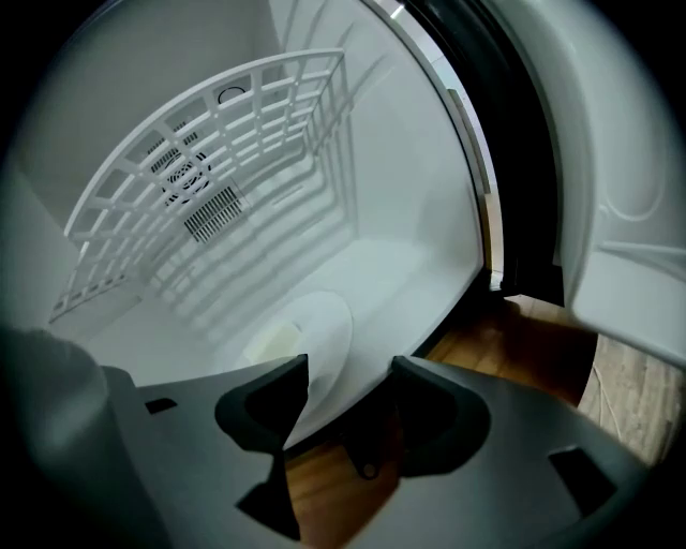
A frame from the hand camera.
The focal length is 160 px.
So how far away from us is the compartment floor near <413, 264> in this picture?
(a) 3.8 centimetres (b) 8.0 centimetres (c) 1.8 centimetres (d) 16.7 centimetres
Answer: (d)
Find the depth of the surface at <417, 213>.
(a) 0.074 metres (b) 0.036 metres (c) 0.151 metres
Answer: (c)
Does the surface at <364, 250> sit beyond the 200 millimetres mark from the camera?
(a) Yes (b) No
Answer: (a)
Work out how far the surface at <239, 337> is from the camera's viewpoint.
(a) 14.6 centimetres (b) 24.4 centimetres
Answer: (b)
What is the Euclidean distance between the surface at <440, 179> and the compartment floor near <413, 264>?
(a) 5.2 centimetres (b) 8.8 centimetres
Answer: (b)
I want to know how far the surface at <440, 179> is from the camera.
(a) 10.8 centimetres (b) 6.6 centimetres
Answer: (a)
